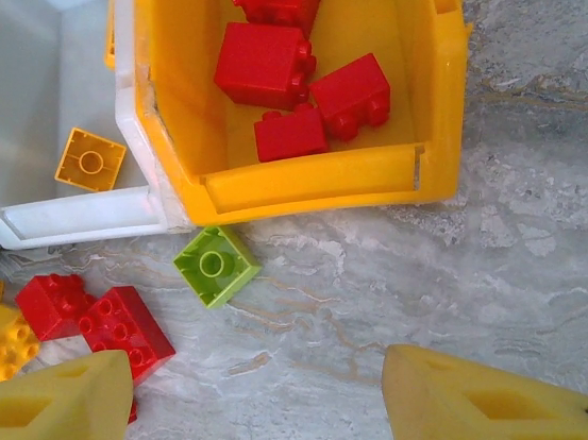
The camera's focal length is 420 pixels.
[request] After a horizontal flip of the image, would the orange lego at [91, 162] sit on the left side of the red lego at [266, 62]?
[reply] No
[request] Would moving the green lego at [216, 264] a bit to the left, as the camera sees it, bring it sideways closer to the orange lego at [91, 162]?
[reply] Yes
